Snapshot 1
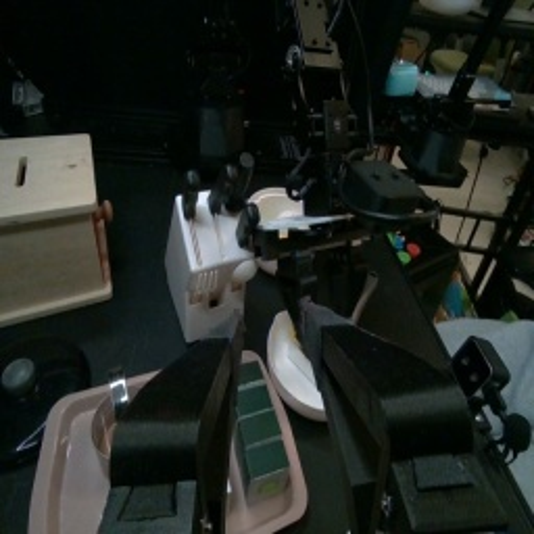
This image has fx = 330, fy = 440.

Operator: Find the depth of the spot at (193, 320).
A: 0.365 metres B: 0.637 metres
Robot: A: 0.365 metres
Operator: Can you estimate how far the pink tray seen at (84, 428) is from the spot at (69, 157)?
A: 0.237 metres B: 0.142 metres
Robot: A: 0.237 metres
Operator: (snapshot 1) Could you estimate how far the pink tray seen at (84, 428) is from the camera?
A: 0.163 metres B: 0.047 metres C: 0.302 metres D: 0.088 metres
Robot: C: 0.302 metres
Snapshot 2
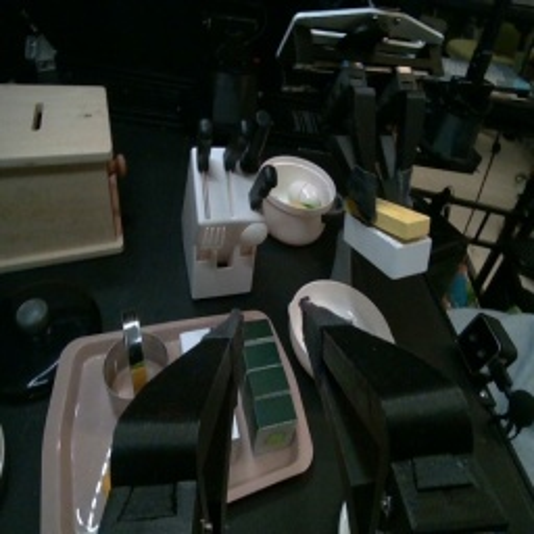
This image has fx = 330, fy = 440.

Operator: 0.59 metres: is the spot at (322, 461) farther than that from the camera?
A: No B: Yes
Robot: A: No
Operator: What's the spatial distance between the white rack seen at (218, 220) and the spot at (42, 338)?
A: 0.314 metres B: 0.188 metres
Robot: B: 0.188 metres
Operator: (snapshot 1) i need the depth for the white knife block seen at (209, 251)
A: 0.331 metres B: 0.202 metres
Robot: A: 0.331 metres
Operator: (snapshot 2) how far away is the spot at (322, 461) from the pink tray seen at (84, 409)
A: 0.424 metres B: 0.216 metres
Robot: B: 0.216 metres
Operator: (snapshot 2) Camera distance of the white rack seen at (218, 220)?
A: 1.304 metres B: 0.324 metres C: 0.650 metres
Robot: B: 0.324 metres
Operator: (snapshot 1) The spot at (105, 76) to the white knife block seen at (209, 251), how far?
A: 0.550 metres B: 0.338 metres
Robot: A: 0.550 metres
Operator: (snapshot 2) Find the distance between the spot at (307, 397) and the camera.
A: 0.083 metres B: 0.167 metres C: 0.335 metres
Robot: C: 0.335 metres
